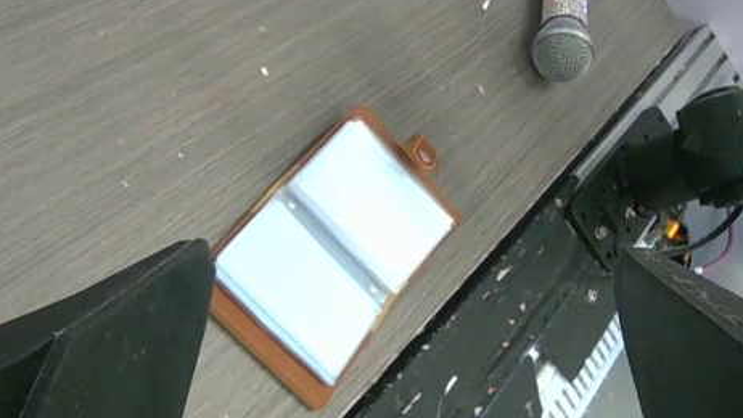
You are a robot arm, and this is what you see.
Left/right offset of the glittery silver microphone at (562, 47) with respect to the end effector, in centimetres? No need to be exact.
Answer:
12 right
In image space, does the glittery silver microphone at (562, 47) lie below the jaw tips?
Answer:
no
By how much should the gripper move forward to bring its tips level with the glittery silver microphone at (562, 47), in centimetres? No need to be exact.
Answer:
35
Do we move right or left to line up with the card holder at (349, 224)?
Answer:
left
